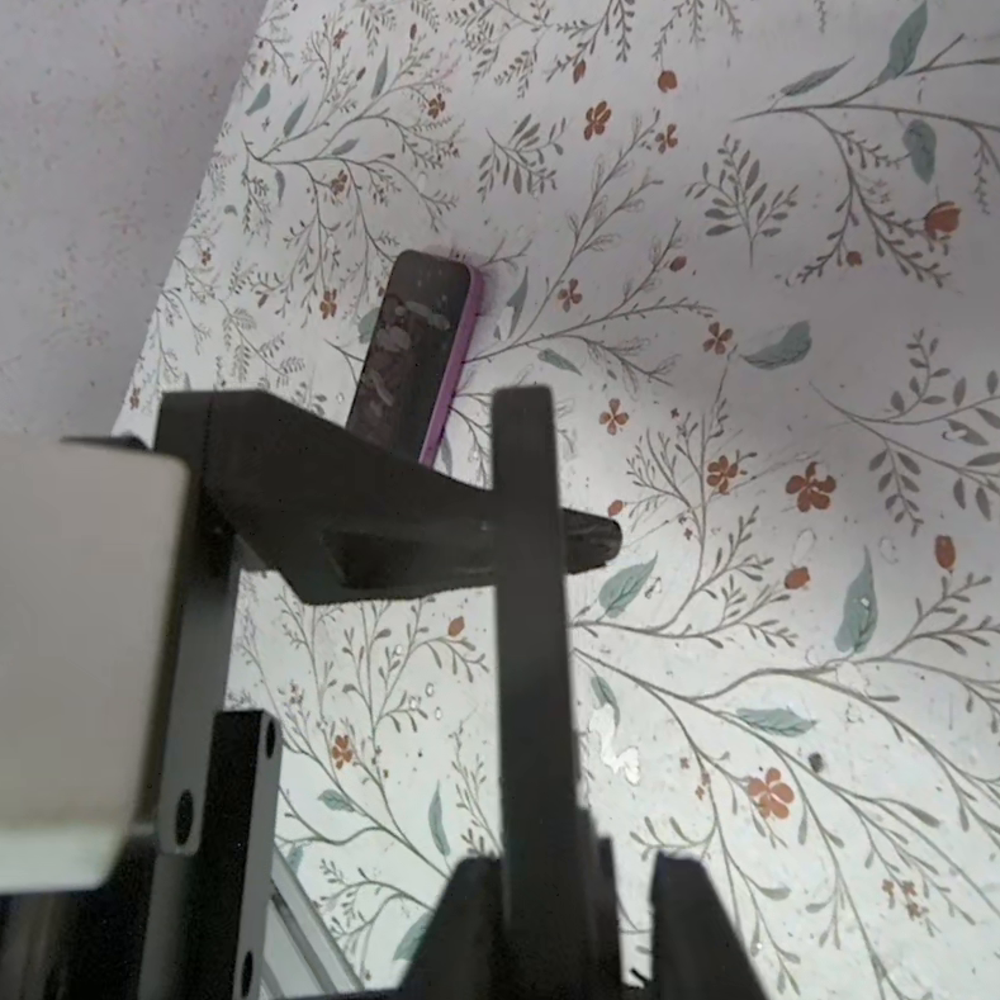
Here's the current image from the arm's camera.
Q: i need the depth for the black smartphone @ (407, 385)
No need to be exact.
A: 17 inches.
